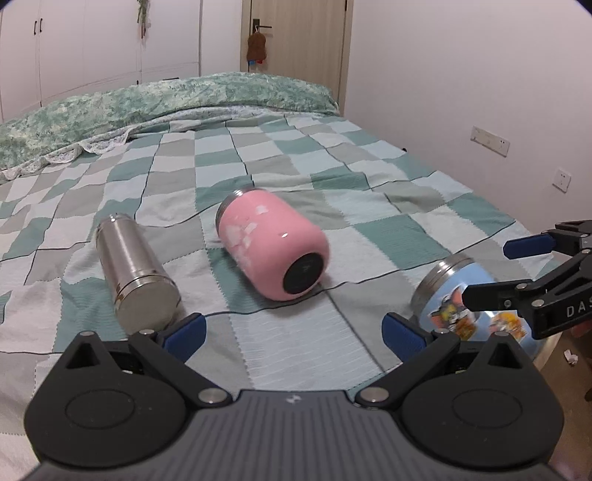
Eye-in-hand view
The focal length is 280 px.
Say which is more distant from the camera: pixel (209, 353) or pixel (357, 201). Pixel (357, 201) sits farther back.
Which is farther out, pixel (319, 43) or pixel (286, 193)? That would be pixel (319, 43).
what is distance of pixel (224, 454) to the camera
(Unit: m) The camera is 0.042 m from pixel (224, 454).
